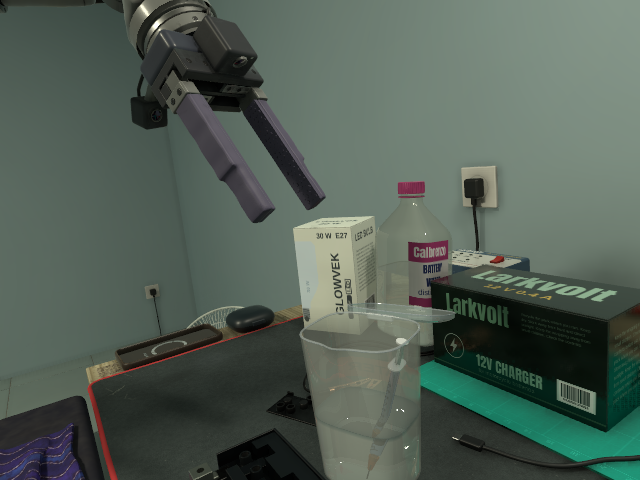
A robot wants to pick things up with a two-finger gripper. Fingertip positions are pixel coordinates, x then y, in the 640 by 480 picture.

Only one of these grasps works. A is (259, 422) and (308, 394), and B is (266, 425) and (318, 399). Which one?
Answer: A

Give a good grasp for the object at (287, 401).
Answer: [[274, 416], [298, 400]]

